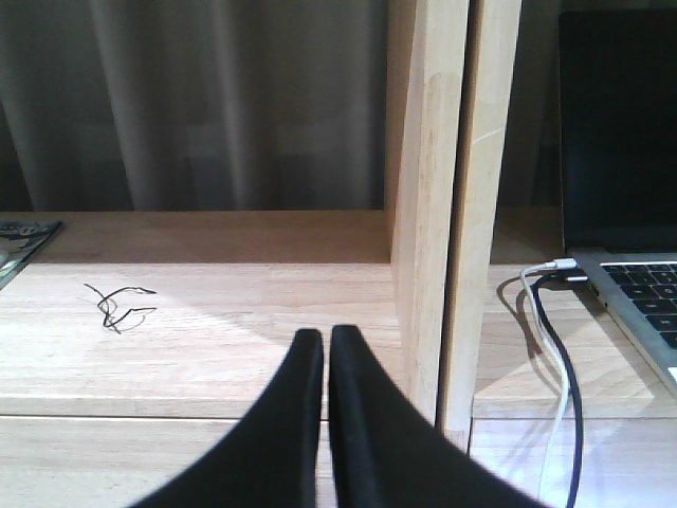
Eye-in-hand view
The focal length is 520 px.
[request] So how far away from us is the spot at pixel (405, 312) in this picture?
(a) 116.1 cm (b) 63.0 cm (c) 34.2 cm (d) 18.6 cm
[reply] (c)
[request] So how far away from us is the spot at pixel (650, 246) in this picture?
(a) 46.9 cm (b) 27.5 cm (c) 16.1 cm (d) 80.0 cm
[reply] (a)
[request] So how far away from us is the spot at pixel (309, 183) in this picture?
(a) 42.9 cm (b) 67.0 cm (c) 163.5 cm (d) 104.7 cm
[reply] (b)
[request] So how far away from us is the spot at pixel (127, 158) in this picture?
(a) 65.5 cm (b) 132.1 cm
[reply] (a)
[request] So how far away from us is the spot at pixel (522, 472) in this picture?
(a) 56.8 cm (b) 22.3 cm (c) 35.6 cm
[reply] (c)
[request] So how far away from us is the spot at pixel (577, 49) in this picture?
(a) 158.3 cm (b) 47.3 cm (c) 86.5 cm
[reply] (b)
